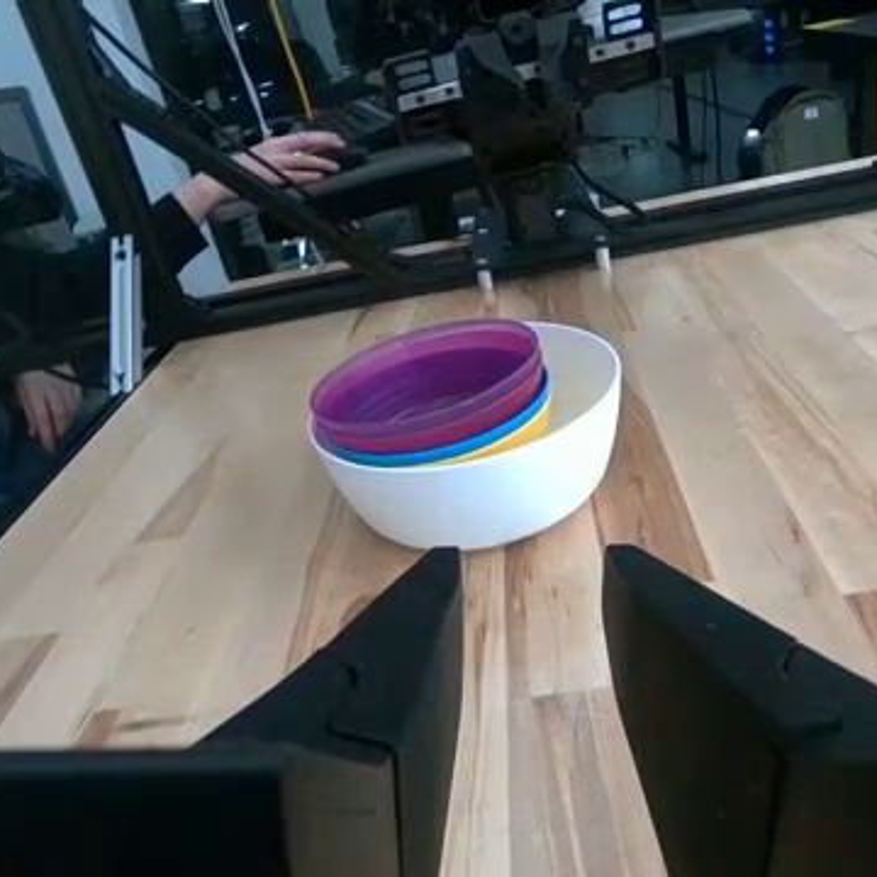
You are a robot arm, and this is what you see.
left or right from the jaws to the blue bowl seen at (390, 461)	left
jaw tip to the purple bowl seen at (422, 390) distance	0.337 m
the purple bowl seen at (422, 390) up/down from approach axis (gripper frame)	down 0.073 m
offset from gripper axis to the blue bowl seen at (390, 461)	left 0.042 m; down 0.074 m
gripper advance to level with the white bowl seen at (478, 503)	0.217 m
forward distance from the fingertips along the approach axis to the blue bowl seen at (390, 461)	0.225 m
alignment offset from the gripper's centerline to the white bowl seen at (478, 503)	left 0.003 m; down 0.090 m
